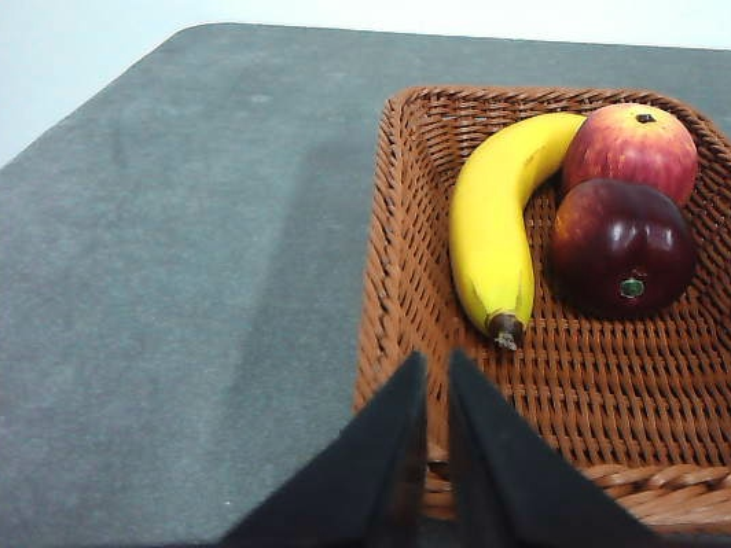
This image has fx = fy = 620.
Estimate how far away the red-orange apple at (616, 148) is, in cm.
31.2
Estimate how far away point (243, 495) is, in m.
0.222
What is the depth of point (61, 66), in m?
0.717
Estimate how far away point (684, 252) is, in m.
0.272
